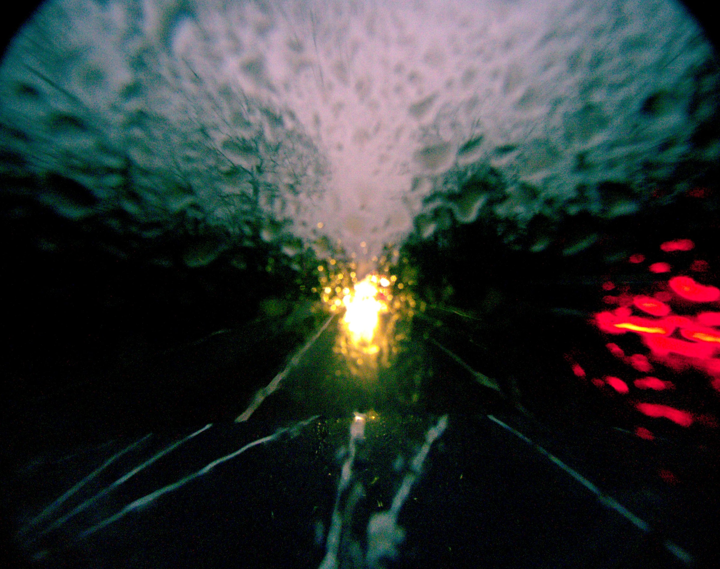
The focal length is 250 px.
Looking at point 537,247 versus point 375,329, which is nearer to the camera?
point 375,329

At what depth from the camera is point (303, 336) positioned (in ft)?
28.6

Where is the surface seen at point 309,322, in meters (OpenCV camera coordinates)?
(-2.47, 1.68, 11.99)

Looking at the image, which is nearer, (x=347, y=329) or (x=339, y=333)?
(x=339, y=333)

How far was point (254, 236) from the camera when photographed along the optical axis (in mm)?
34259

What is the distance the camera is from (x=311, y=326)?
1096 cm

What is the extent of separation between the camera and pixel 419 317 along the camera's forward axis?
1296 centimetres

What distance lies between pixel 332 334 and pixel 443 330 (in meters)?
4.05

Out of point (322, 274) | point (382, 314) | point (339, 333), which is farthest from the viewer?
point (322, 274)

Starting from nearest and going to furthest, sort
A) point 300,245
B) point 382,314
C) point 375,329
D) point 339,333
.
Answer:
point 339,333 < point 375,329 < point 382,314 < point 300,245

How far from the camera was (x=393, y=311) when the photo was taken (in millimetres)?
15625

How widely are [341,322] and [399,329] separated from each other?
11.0ft

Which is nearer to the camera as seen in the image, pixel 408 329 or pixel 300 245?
pixel 408 329

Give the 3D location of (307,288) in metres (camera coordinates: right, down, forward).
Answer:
(-9.39, 0.21, 44.04)

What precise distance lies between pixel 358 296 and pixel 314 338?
20038 mm

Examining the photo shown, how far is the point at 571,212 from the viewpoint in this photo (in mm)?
18041

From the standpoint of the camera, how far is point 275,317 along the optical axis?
588 inches

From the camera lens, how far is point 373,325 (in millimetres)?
10565

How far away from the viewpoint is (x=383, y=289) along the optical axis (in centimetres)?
5137

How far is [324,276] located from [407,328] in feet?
177

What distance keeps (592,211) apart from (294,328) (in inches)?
770

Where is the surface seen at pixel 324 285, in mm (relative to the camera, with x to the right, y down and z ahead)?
(-8902, -388, 61228)

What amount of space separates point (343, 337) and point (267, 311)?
13889 millimetres
